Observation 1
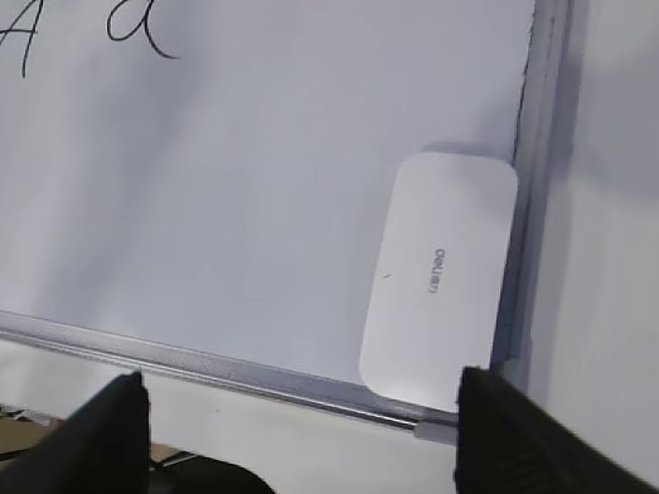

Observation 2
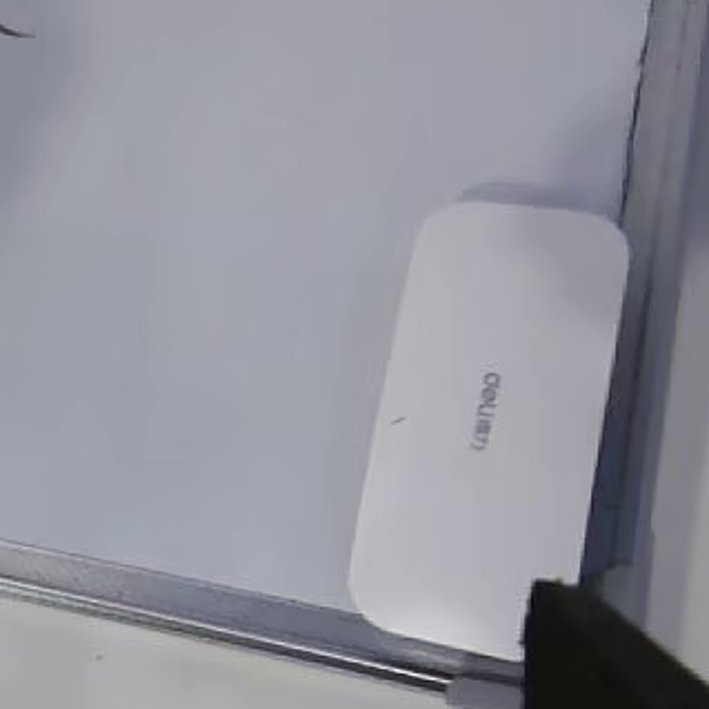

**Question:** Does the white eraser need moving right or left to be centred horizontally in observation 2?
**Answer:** Left.

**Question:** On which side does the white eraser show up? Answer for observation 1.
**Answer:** Right.

